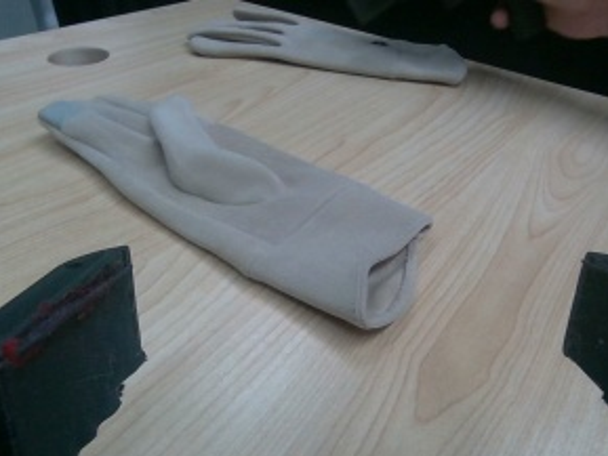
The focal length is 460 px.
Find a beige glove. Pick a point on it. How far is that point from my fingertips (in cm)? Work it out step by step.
Where the fingertips would meet: pixel (348, 282), depth ~ 11.4 cm
Beige glove: pixel (270, 36), depth ~ 41.0 cm
Ahead = object depth - fingertip depth = 41.0 - 11.4 = 29.6 cm
Right of the fingertips ~ -4.5 cm
Down from the fingertips ~ -20.2 cm
Straight-line distance = sqrt(ahead**2 + right**2 + down**2) = sqrt(29.6**2 + (-4.5)**2 + (-20.2)**2) = 36.1 cm
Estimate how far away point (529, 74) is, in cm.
43.3
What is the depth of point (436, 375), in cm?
16.7
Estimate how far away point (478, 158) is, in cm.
29.3
